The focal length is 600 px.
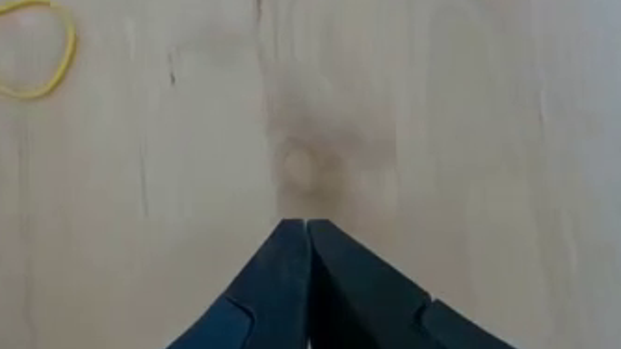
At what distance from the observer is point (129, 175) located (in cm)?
21.7

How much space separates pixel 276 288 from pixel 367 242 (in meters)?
0.147

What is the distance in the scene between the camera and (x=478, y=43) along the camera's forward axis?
0.768 feet

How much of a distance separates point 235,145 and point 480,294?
0.102 m

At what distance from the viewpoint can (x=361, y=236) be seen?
0.222 metres

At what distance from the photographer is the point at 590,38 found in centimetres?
23.8

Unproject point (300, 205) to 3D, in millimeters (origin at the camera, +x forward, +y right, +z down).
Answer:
(221, -5, 11)

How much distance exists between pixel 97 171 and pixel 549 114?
0.168 m

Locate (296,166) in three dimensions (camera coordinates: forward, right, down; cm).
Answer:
(22.3, -0.6, -0.3)

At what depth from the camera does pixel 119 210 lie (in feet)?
0.705

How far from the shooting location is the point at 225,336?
65 mm

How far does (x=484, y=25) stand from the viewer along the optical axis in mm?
235

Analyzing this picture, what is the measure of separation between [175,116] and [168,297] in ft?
0.218

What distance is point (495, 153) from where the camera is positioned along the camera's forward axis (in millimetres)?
230

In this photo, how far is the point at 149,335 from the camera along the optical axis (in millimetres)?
211

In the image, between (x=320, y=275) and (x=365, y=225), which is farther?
(x=365, y=225)

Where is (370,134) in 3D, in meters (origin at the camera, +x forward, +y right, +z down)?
(0.227, 0.021, -0.015)

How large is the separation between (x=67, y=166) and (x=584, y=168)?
18.9 centimetres

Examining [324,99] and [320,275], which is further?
[324,99]

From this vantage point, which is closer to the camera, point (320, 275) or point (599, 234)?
point (320, 275)

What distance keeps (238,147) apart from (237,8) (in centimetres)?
5.4
